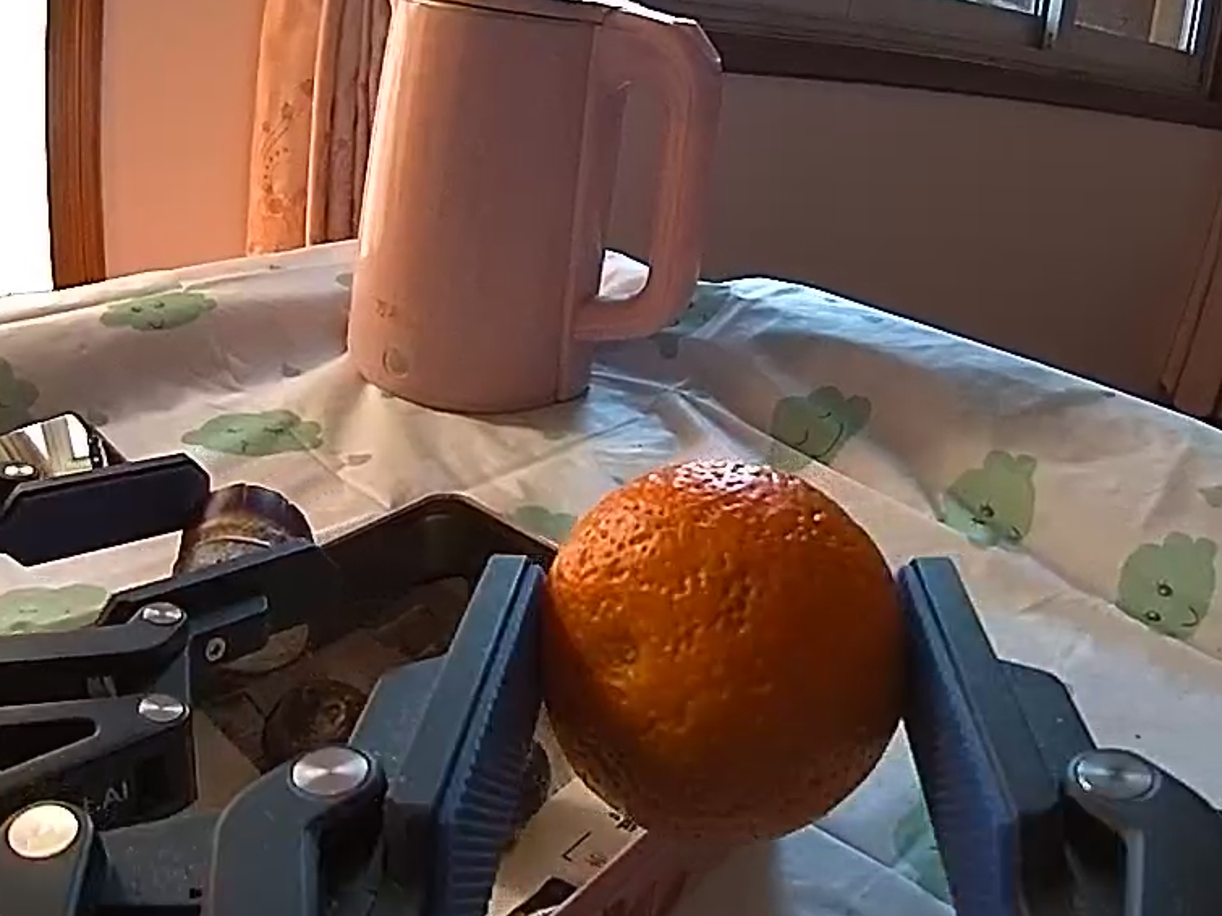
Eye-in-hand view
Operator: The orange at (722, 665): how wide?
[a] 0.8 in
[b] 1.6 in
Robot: b
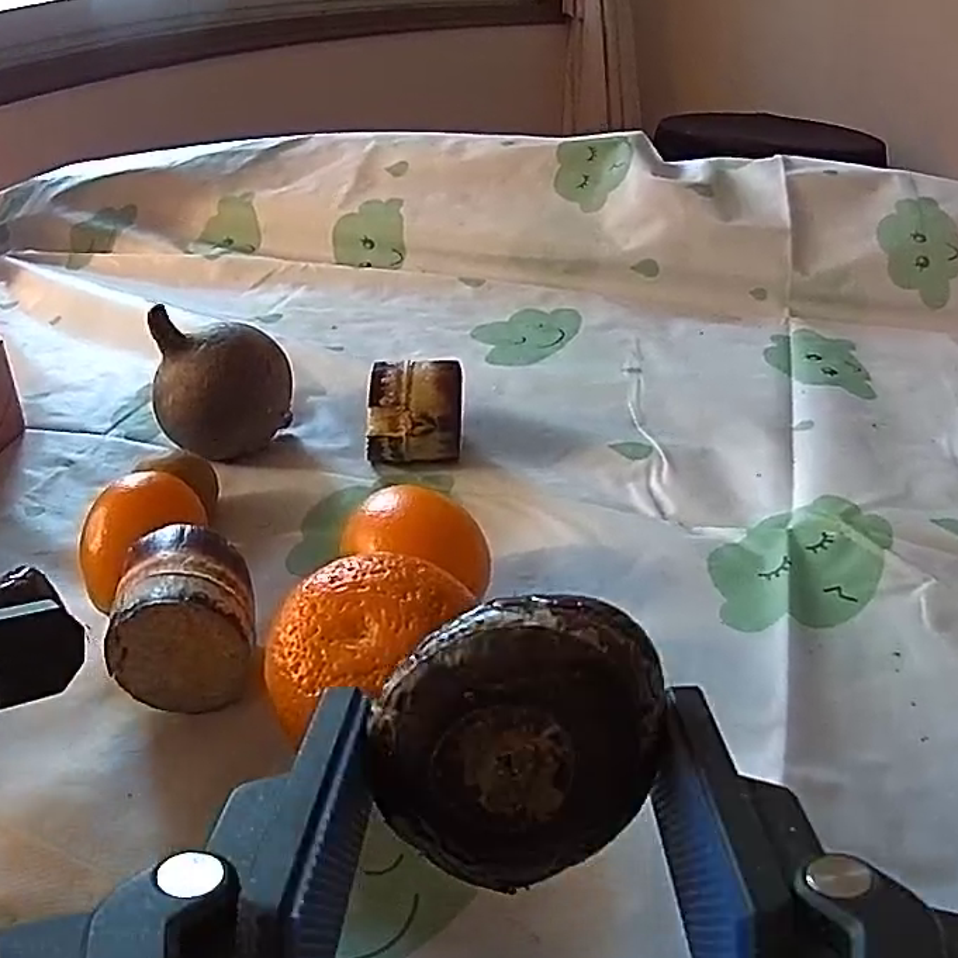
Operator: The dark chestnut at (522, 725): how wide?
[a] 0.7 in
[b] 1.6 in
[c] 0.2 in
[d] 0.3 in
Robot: b
